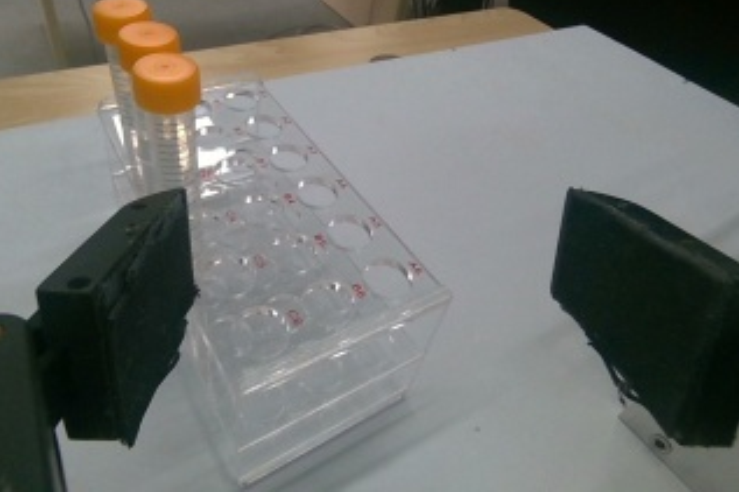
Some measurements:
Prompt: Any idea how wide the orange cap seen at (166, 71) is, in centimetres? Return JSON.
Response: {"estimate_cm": 2.0}

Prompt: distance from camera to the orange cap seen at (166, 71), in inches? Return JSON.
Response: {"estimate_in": 6.2}

